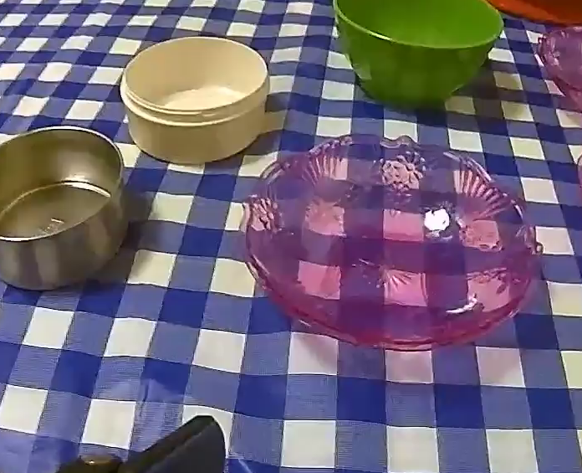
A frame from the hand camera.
How far away does the surface at column 296, row 332 sit from the point where this was shot? Answer in a sentence. Answer: The distance between the lens and the surface at column 296, row 332 is 14.2 in.
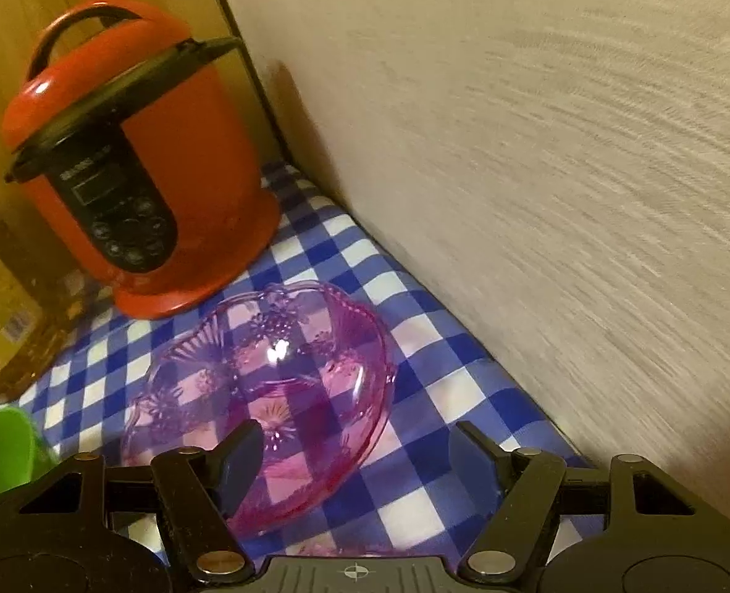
How far away does the surface at column 204, row 461 sit from the point where this was shot? Answer in a sentence. Answer: The distance between the lens and the surface at column 204, row 461 is 3.8 in.
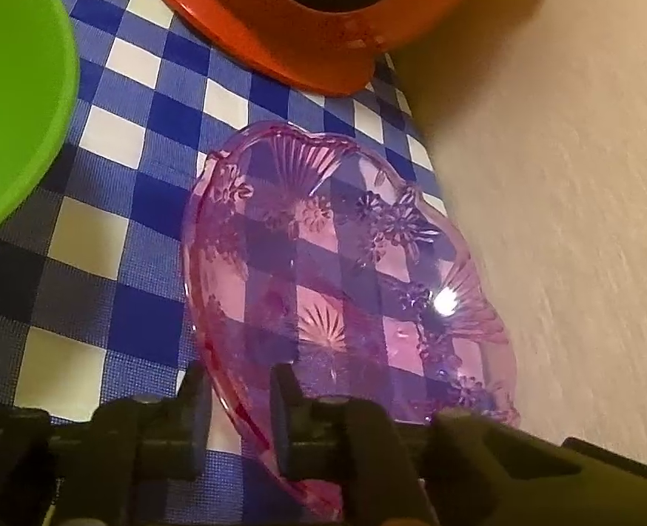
How far away does the surface at column 172, row 302 sit from the point where this was shot? Answer in a sentence. Answer: The distance between the lens and the surface at column 172, row 302 is 7.9 in.
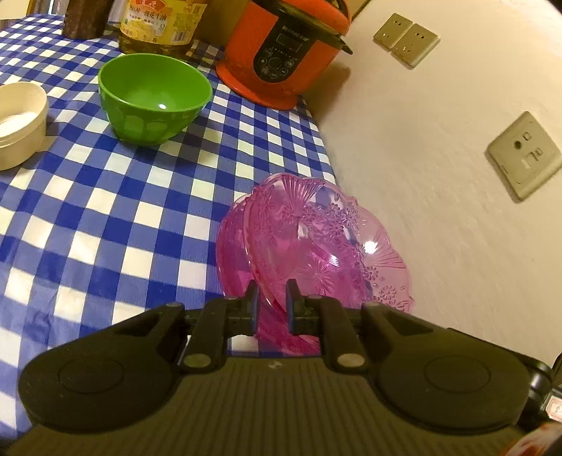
How far away does the surface at column 75, row 219 sit from the point where this was shot? Answer in a sentence. Answer: The distance between the lens and the surface at column 75, row 219 is 7.8 in.
